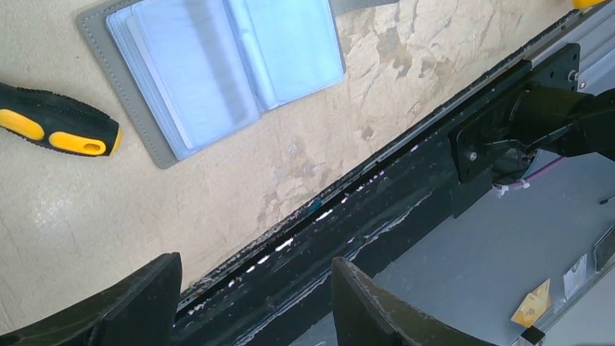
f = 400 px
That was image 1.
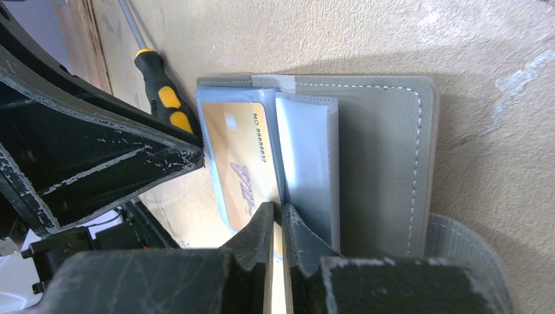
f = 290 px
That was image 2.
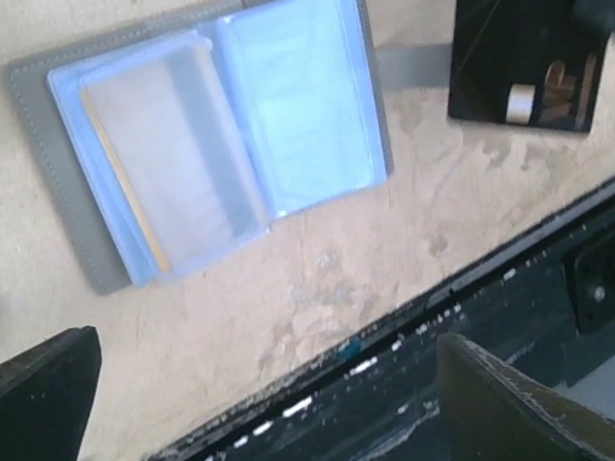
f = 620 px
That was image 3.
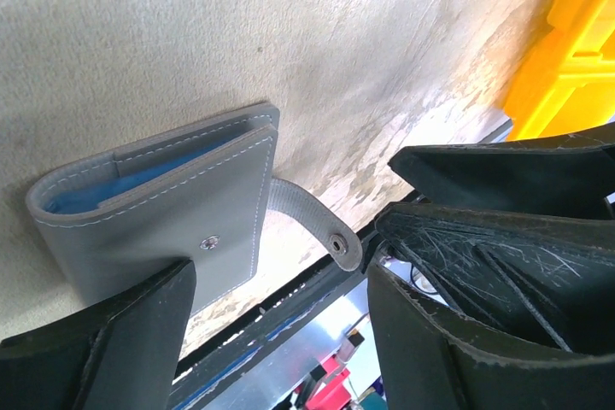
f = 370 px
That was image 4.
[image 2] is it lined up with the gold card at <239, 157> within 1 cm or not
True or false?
false
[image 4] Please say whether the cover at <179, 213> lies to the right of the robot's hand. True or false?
false
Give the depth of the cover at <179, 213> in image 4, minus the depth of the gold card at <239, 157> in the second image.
-3.9 cm
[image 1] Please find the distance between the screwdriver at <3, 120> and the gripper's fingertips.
~15.3 cm
